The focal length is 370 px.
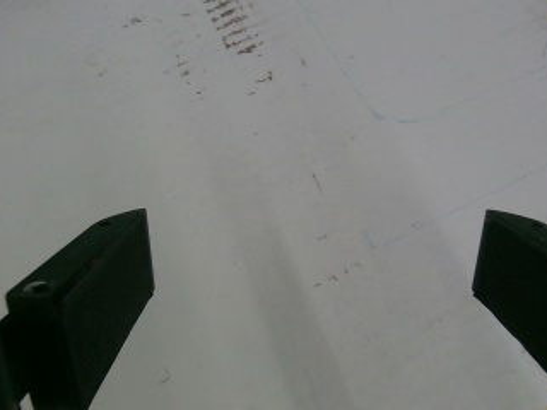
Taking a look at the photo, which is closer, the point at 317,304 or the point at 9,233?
the point at 317,304

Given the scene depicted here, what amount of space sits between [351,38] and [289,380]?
0.865 ft

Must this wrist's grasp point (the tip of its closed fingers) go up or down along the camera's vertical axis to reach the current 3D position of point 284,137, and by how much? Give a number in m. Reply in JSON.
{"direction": "up", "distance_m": 0.056}

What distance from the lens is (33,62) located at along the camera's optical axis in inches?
11.98

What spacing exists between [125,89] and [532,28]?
0.340m

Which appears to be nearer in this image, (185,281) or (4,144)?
(185,281)

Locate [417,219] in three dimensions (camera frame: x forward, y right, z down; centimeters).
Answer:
(25.0, 9.8, 1.0)

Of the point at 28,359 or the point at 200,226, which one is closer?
the point at 28,359

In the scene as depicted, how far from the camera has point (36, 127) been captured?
0.282 metres

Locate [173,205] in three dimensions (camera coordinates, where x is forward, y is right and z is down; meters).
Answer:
(0.257, -0.069, 0.001)

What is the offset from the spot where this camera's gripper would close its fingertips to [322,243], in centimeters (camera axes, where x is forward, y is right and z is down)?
(13.3, 2.2, 1.9)

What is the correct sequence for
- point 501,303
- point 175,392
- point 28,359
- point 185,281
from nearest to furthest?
point 28,359
point 501,303
point 175,392
point 185,281

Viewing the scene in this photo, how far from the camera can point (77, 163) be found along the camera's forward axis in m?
0.270

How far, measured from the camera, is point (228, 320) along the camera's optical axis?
229 millimetres

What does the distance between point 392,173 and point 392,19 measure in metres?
0.147

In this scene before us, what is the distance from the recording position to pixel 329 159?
267 millimetres

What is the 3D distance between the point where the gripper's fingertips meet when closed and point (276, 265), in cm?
13.3

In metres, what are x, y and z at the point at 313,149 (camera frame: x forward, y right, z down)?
(0.271, 0.029, -0.040)

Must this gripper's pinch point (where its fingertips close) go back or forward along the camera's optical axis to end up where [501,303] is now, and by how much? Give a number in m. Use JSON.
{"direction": "back", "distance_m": 0.026}

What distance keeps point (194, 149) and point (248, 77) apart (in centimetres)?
7.5

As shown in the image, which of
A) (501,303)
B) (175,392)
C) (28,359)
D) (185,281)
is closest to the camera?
(28,359)

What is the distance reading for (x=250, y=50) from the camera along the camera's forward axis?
0.304 metres

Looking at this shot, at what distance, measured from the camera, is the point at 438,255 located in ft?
0.790

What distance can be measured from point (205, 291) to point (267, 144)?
0.369 feet

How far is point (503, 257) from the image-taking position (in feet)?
0.278

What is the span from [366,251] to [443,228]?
5.5 centimetres

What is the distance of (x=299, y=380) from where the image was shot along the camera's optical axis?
21.6cm
